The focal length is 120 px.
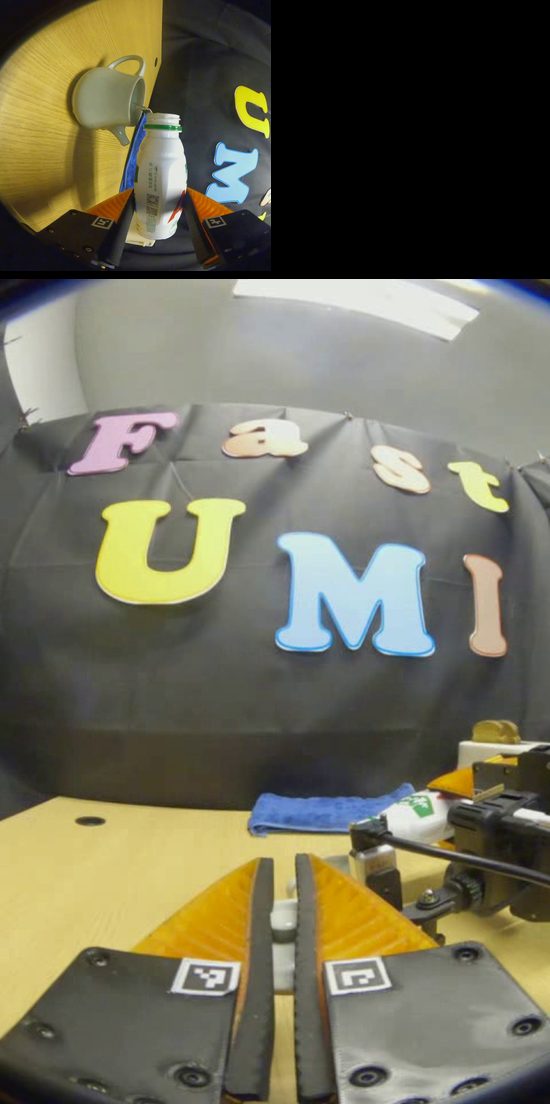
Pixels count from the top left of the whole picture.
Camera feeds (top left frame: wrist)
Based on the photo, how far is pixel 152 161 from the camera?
0.097 meters

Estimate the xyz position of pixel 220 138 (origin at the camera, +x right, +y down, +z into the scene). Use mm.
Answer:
(372, 12, 433)

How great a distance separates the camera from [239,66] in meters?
0.453

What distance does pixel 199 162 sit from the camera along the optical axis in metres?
0.443

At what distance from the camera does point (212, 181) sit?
0.407 m

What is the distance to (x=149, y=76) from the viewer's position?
17.31 inches

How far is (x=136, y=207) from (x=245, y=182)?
606mm

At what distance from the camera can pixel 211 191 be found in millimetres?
399

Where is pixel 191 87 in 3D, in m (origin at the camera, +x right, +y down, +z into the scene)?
(0.279, -0.295, 0.533)

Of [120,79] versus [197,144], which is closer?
[120,79]

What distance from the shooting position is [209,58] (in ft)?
1.626

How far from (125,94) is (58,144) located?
0.086 meters

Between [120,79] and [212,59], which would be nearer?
[120,79]

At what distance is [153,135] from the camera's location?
10.4 cm

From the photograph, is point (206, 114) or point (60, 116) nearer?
point (60, 116)

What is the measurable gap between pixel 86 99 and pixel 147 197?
4.63 inches

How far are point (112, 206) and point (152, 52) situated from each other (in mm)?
543
